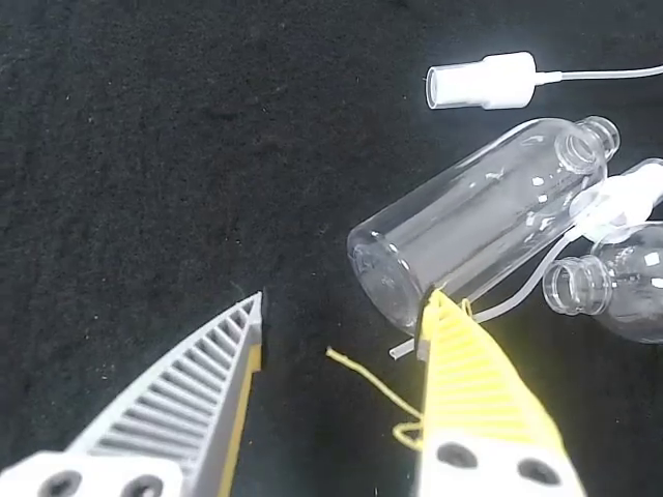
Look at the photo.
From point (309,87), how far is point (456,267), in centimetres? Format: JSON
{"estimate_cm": 11.3}

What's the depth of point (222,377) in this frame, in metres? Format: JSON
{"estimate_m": 0.098}

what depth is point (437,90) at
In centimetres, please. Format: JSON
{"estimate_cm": 20.1}

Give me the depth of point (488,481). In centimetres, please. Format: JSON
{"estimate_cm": 7.2}

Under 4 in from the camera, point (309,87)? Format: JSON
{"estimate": false}

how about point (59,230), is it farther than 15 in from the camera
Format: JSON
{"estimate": false}

